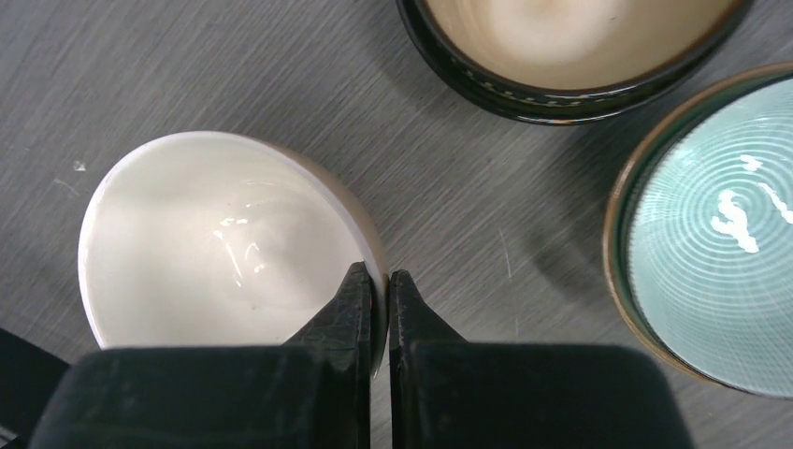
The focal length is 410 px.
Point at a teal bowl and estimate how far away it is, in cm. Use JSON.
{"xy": [698, 234], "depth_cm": 17.2}
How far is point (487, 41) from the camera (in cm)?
17.4
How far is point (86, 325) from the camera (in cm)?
26.3
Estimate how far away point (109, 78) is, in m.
0.232
